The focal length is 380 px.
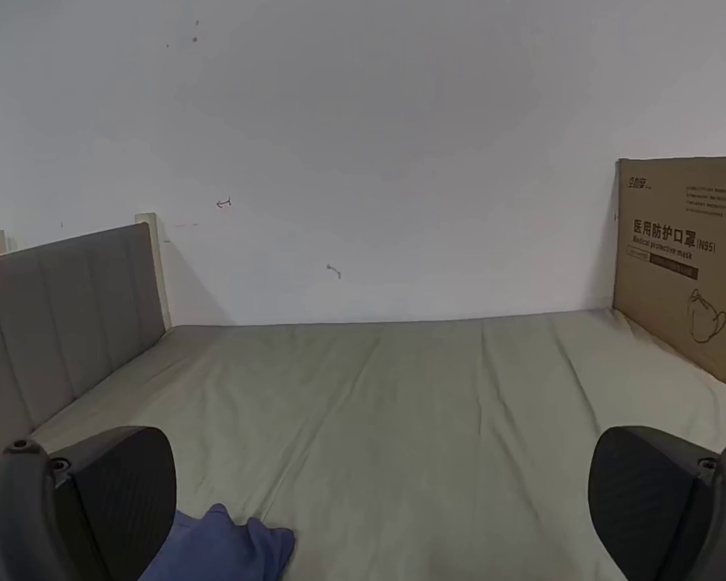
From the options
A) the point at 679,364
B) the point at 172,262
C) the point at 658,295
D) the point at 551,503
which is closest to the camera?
the point at 551,503

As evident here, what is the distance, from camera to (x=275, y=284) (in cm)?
117.5

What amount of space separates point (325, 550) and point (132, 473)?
17.14 inches

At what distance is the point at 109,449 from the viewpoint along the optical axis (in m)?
0.062

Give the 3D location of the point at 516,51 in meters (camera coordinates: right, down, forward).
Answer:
(0.452, -0.701, 0.929)

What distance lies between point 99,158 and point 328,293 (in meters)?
0.945

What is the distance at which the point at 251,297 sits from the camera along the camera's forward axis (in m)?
1.191

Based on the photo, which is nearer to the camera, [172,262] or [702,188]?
[702,188]

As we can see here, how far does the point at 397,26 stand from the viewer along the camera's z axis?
3.065 feet

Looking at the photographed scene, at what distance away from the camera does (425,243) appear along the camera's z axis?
111.2cm

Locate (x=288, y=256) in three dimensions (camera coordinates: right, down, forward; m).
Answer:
(-0.226, -0.100, 1.148)

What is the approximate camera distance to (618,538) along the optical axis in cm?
6.4

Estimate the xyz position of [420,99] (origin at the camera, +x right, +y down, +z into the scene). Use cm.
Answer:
(16.2, -54.1, 99.6)

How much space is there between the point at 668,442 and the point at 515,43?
3.978 ft

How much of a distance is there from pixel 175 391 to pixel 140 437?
2.701ft

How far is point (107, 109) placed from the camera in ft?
3.425

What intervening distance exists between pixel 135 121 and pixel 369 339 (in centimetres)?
103.2

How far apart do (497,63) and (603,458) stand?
3.819ft

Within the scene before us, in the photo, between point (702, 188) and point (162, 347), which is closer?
point (702, 188)

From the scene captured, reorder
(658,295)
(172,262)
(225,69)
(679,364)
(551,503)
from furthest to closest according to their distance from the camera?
(172,262) > (225,69) > (658,295) > (679,364) > (551,503)

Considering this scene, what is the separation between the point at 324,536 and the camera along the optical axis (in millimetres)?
425

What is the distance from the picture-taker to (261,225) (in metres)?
1.126

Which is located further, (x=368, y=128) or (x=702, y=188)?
(x=368, y=128)
